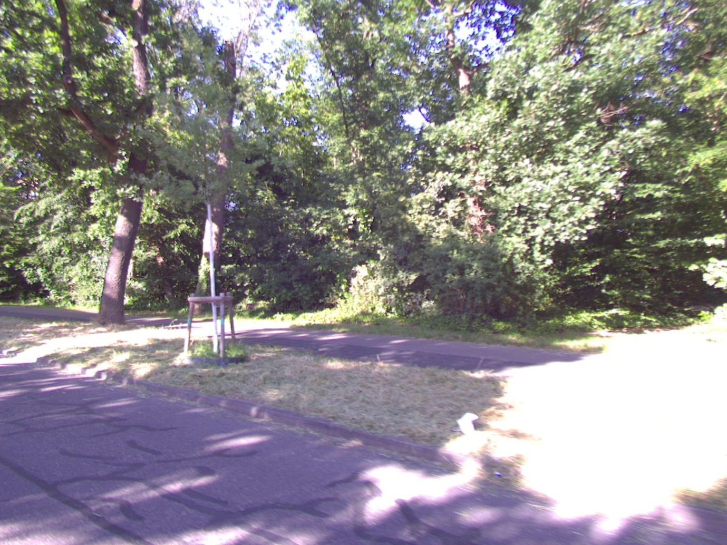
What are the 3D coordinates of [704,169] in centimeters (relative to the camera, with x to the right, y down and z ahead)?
(782, -231, 1294)

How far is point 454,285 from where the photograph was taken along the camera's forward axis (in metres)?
13.6

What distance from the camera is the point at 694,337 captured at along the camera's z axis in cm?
1278

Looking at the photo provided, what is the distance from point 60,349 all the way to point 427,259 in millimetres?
9977

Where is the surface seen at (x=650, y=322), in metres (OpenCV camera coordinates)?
(8.61, 1.48, 16.81)

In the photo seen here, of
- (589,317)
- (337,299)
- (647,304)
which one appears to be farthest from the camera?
(647,304)

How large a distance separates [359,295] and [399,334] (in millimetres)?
4665

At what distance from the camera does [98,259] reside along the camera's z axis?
23116 millimetres

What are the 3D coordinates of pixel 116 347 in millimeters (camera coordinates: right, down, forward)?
(-4969, 1466, 10196)

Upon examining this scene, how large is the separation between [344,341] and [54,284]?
28249mm

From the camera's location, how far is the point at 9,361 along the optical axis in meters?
10.0

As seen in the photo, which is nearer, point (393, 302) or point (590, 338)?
point (590, 338)

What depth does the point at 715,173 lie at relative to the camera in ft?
42.9

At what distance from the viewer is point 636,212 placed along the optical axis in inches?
723

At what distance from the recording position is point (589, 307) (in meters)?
19.0

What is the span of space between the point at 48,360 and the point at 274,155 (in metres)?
6.06

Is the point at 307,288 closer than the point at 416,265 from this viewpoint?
No

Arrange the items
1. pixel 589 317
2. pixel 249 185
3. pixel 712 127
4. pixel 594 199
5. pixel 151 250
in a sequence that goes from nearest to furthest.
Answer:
1. pixel 249 185
2. pixel 594 199
3. pixel 712 127
4. pixel 589 317
5. pixel 151 250

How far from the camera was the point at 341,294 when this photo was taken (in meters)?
19.3

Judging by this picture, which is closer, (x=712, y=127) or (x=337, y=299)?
(x=712, y=127)

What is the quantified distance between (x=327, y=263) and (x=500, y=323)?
278 inches

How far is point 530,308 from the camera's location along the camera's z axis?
14487 millimetres

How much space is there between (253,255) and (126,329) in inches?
287
